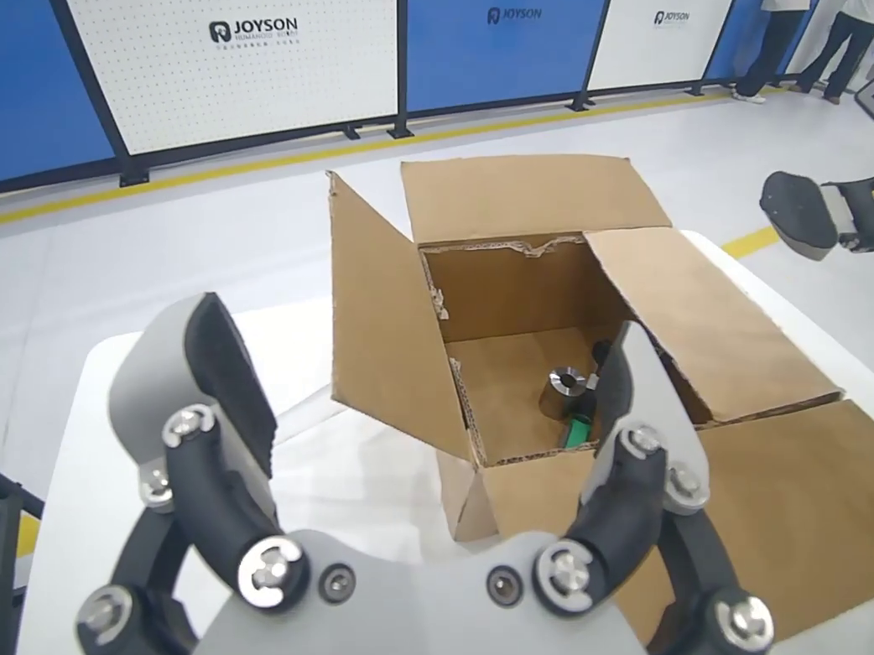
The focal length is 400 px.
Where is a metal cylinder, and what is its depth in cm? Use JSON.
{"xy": [567, 385], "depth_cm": 43.4}
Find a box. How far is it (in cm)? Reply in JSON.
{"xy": [527, 258], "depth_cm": 44.2}
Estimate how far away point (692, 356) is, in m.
0.32
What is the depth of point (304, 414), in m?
0.44
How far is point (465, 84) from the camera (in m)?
2.50
